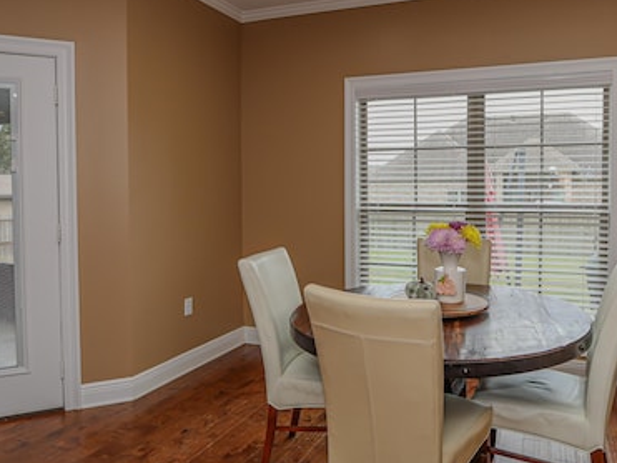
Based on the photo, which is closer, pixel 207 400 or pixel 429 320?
pixel 429 320

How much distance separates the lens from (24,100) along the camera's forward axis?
10.1 ft

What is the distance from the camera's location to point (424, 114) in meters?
3.60

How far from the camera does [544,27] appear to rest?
309 centimetres

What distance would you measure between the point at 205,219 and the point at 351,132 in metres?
1.28

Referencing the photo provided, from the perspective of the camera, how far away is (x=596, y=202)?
121 inches

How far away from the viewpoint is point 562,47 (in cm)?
305

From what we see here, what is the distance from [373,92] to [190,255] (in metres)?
1.81

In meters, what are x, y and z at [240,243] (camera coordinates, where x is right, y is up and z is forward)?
(-0.54, -0.09, 4.38)

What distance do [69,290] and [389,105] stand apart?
243 cm

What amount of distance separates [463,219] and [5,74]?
2.92 meters

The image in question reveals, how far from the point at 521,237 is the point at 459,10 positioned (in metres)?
1.67

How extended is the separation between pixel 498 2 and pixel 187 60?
223 cm

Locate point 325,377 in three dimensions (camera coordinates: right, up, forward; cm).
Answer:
(7, -47, 170)

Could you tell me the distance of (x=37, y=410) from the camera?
326 centimetres

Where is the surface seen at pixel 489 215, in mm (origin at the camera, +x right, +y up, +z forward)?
(1298, 113, 3417)

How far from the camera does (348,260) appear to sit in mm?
3927

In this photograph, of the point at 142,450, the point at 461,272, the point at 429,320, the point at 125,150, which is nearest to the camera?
the point at 429,320

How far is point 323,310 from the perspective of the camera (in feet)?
5.25

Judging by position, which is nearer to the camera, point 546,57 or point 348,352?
point 348,352

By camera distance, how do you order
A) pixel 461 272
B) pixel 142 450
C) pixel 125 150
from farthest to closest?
pixel 125 150 → pixel 142 450 → pixel 461 272

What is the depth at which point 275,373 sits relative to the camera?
239 cm

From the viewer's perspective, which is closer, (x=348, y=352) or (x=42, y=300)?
(x=348, y=352)
